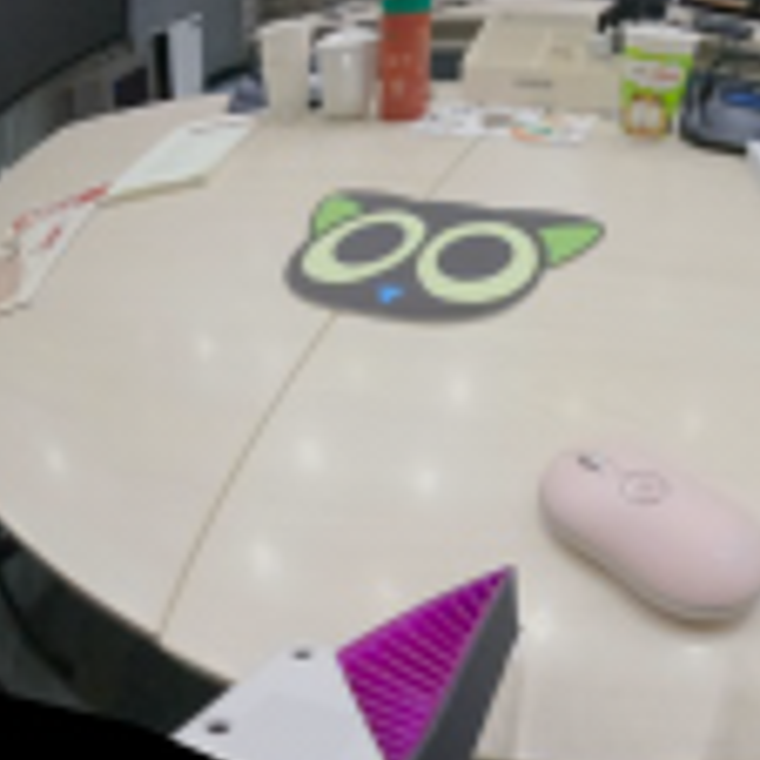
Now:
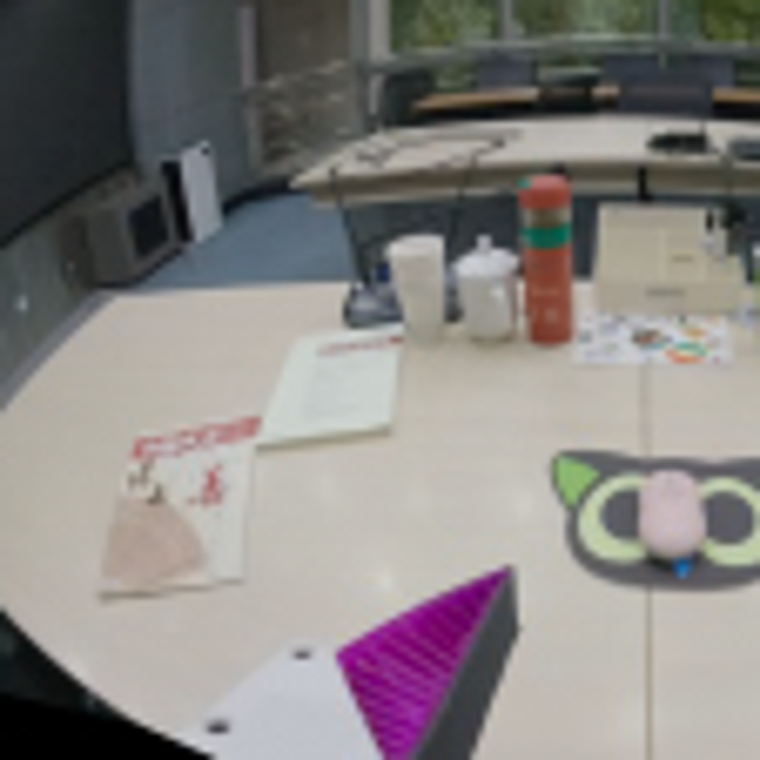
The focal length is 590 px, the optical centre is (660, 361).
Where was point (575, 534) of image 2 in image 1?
[299, 256]
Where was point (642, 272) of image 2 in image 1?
[513, 61]
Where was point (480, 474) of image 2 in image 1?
[254, 209]
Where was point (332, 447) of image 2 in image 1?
[153, 197]
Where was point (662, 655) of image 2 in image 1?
[307, 379]
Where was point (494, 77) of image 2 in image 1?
out of view
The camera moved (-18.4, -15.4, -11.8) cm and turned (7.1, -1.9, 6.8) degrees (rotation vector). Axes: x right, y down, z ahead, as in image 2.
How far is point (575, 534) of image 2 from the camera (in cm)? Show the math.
Match in image 1: (299, 256)
Lens distortion: too large to triangulate
Depth ≈ 50.9 cm
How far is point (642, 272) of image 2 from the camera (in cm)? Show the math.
Match in image 1: (513, 61)
Lens distortion: too large to triangulate
Depth ≈ 87.6 cm
